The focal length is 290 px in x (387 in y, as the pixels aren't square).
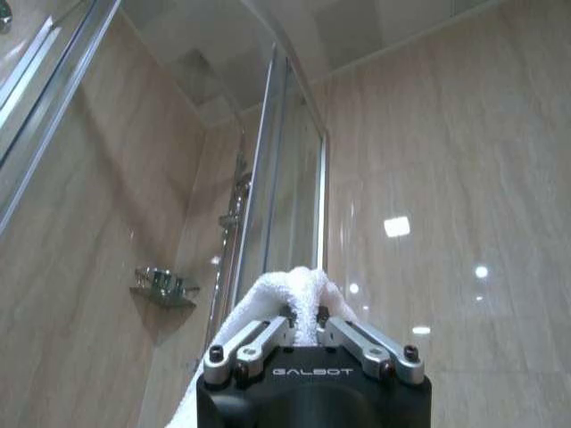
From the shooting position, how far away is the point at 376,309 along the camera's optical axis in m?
1.02

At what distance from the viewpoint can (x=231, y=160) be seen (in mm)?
1767

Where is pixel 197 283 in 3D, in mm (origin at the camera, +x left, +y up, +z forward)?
(464, -246, 1489)

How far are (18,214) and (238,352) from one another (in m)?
1.30

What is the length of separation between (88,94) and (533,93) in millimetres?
1875

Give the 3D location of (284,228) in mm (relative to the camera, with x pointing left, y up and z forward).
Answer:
(14, -23, 1020)

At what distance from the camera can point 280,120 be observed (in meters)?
1.14

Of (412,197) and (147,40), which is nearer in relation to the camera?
(412,197)

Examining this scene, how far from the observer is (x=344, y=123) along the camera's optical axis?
1.48 meters

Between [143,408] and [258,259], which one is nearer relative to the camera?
[258,259]

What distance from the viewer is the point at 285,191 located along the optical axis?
1.09 m

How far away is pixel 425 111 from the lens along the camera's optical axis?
1291mm

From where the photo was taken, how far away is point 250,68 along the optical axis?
65.47 inches

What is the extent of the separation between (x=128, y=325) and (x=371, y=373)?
1472 mm

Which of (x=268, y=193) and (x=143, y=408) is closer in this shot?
(x=268, y=193)

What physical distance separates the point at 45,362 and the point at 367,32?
1.77 metres

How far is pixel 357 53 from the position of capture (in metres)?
1.58

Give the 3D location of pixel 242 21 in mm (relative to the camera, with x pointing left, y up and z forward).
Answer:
(235, 761, 1480)

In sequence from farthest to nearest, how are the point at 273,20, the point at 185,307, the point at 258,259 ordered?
1. the point at 185,307
2. the point at 273,20
3. the point at 258,259

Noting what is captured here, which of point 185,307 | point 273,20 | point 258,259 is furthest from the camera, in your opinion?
point 185,307

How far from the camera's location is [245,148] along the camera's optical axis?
174.0 centimetres

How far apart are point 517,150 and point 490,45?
1.516 ft

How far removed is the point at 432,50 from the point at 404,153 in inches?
19.06
